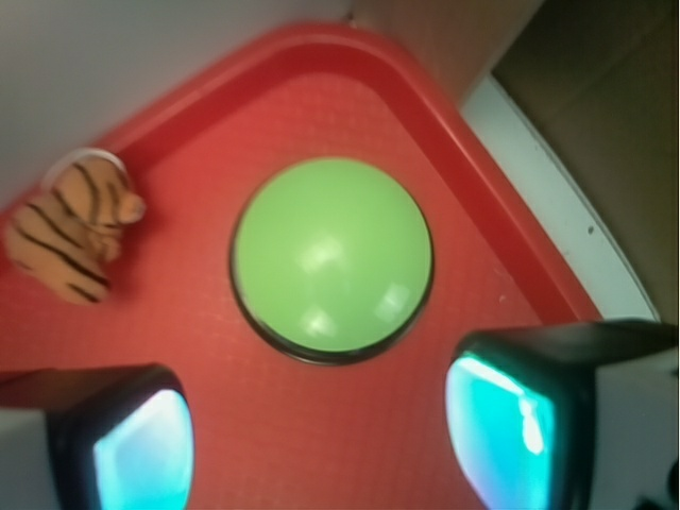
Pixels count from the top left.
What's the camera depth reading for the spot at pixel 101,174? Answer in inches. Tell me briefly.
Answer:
About 6.5 in.
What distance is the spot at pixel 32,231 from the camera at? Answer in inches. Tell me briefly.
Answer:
Roughly 5.9 in from the viewpoint.
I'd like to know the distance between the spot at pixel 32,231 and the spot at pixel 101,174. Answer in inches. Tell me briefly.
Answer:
1.6 in or so.
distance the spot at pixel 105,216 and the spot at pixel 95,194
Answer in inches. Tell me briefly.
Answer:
About 0.5 in, straight-line.
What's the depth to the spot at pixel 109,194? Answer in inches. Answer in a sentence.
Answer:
It's about 6.5 in away.
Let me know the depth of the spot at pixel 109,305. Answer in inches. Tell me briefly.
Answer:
About 7.0 in.
